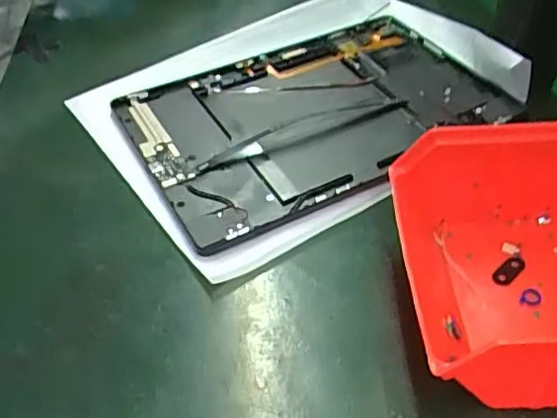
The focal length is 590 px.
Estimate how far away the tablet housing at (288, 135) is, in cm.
39.3
